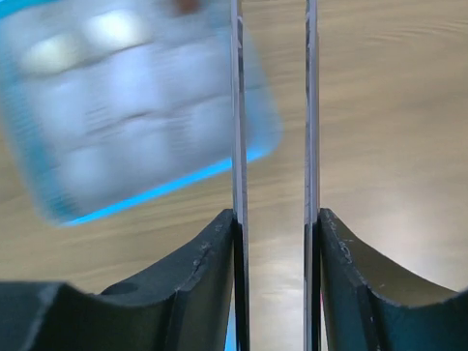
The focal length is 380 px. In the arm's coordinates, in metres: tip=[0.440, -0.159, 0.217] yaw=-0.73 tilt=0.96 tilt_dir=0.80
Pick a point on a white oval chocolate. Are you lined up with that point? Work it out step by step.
White oval chocolate: pixel (115, 30)
Going straight down, the gripper lands at: (266, 208)
Offset right in the picture ≈ -0.130 m
Offset up in the picture ≈ 0.154 m
Picture right, in the arm's axes = (cos(yaw), sin(yaw)) = (cos(-0.73), sin(-0.73)) = (0.745, -0.667)
Picture up, in the arm's axes = (-sin(yaw), cos(yaw)) = (0.667, 0.745)
Move = offset right × picture right + offset up × picture up = -0.130 × (0.745, -0.667) + 0.154 × (0.667, 0.745) = (0.006, 0.201) m
New position = tip + move = (0.440, -0.159) + (0.006, 0.201) = (0.446, 0.042) m
Length of the move = √(0.006² + 0.201²) = 0.201 m
Lined up (within 0.02 m)? 0.201 ≥ 0.02, so no
